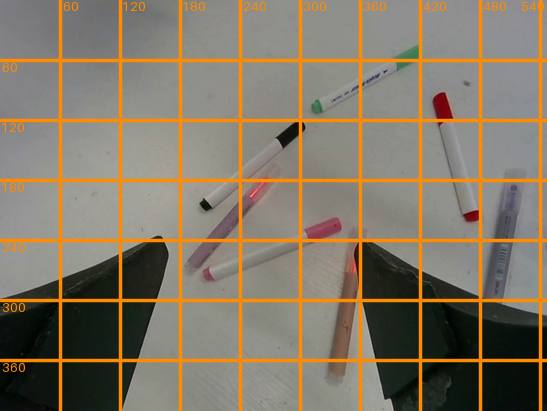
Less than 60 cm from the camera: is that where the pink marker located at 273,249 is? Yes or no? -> yes
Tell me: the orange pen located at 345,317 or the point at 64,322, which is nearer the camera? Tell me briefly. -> Going with the point at 64,322.
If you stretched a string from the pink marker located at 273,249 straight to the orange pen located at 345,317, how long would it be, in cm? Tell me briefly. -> Approximately 7.8 cm.
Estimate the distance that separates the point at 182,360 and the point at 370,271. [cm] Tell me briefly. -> It comes to 20.3 cm.
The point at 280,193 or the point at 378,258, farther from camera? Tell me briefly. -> The point at 280,193, I'd say.
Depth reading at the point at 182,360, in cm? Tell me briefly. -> About 26.8 cm.
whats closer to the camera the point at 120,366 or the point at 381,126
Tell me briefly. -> It's the point at 120,366.
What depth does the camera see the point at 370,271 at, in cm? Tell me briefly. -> Close to 12.8 cm.
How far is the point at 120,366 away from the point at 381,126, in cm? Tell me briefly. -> ~28.5 cm
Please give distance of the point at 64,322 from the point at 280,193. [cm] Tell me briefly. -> Best guess: 23.5 cm.
